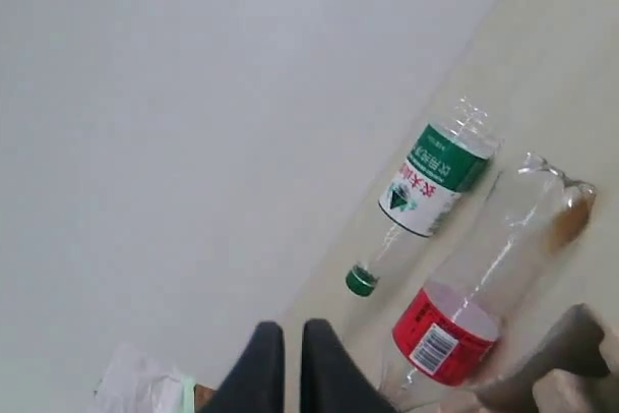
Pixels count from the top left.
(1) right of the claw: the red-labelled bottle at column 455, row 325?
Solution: yep
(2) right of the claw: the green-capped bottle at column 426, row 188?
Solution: yep
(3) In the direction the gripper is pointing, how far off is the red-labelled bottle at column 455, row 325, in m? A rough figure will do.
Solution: That'd be 0.20 meters.
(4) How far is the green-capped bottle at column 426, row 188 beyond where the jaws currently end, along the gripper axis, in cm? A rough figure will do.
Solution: About 35 centimeters along the axis.
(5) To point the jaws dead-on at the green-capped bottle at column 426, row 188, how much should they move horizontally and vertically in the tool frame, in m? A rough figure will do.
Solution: The gripper should go 0.13 meters to the right and 0.06 meters down.
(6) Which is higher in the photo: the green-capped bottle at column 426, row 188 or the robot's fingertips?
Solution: In the photo, the green-capped bottle at column 426, row 188 appears higher than the robot's fingertips.
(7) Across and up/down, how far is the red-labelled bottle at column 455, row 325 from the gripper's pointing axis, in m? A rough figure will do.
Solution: Aligning the claw with the red-labelled bottle at column 455, row 325 in the end effector's frame takes 0.12 meters to the right and 0.12 meters down.
